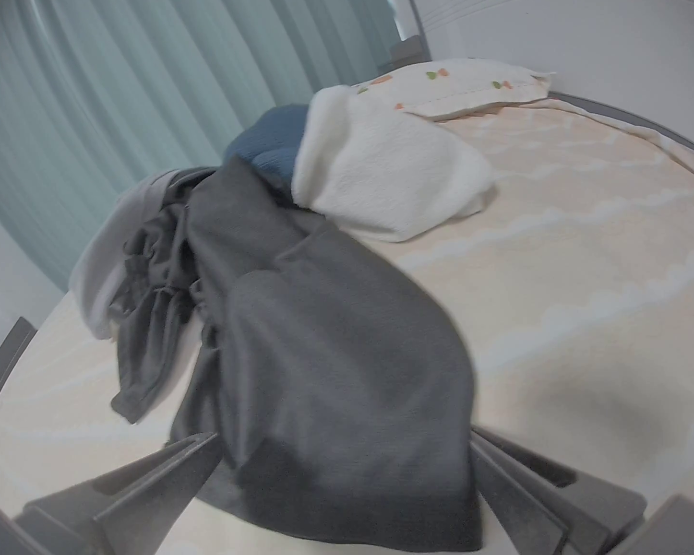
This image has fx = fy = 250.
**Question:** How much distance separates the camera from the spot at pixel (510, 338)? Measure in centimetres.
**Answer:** about 9.6 cm

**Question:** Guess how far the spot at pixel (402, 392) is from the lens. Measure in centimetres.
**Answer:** about 8.6 cm

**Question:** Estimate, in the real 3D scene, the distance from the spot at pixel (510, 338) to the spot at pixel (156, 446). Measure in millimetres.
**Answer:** about 200 mm

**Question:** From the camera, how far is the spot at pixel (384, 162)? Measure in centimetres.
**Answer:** about 15.4 cm

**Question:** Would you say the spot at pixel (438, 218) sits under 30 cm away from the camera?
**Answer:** yes

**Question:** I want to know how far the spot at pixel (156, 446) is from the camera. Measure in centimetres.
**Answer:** about 10.2 cm

